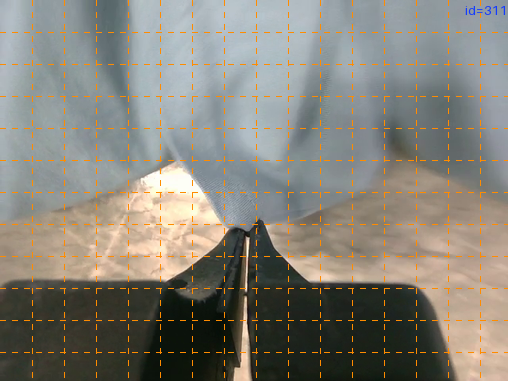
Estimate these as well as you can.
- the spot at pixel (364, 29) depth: 11 cm
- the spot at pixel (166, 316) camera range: 3 cm
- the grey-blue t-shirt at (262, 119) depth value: 14 cm
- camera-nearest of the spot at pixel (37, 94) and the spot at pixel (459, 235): the spot at pixel (37, 94)
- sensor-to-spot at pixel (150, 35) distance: 13 cm
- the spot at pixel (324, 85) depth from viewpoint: 12 cm
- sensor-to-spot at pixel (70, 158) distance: 14 cm
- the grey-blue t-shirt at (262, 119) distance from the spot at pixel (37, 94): 9 cm
